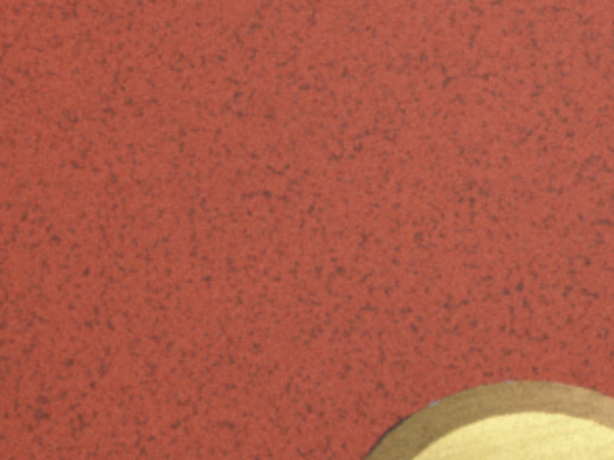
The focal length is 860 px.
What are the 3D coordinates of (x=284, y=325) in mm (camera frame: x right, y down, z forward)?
(-6, 27, 242)

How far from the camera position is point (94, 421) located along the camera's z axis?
0.789ft

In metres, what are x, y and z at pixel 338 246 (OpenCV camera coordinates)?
(0.009, 0.005, 0.245)

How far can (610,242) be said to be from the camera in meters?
0.239

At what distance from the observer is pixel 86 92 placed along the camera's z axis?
26.3 centimetres

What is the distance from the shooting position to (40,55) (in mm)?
267

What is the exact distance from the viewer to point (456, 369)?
23.5 cm

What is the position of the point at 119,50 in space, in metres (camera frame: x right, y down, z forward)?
(-0.057, -0.055, 0.265)

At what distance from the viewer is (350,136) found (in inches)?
9.94

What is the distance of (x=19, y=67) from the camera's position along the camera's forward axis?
267 millimetres

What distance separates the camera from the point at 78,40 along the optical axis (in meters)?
0.267

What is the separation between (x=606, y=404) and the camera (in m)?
0.104
